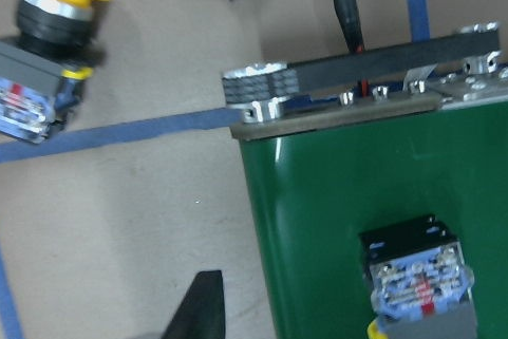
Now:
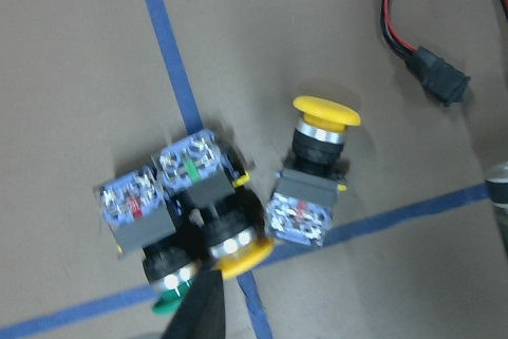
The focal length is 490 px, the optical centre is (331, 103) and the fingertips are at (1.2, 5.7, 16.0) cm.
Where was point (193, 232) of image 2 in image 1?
out of view
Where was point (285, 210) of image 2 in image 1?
out of view
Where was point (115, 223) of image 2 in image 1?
out of view
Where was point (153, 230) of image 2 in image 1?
out of view
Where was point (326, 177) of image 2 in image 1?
[53, 59]
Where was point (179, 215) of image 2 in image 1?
out of view
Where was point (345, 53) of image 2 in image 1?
out of view
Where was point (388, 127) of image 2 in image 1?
[159, 15]
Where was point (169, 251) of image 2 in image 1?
out of view
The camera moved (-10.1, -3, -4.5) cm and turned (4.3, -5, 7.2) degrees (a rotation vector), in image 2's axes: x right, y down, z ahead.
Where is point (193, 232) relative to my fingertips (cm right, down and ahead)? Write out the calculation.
Match in image 1: out of view, so can't triangulate
Estimated depth ≈ 27.7 cm
Right of the camera = (x − centre x) × depth / focal length = (193 − 331) × 27.7 / 490 = -7.8 cm
Down from the camera = (y − centre y) × depth / focal length = (232 − 103) × 27.7 / 490 = 7.3 cm
Offset = (right, down, depth) − fingertips = (-7.8, 7.3, 27.7) − (1.2, 5.7, 16.0) = (-9.0, 1.6, 11.7) cm
Would closing now pinch that exact spot? no
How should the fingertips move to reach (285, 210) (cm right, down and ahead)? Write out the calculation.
Match in image 1: out of view, so can't triangulate
Estimated depth ≈ 26.8 cm
Right of the camera = (x − centre x) × depth / focal length = (285 − 331) × 26.8 / 490 = -2.5 cm
Down from the camera = (y − centre y) × depth / focal length = (210 − 103) × 26.8 / 490 = 5.9 cm
Offset = (right, down, depth) − fingertips = (-2.5, 5.9, 26.8) − (1.2, 5.7, 16.0) = (-3.7, 0.2, 10.8) cm
Would closing now pinch that exact spot? no
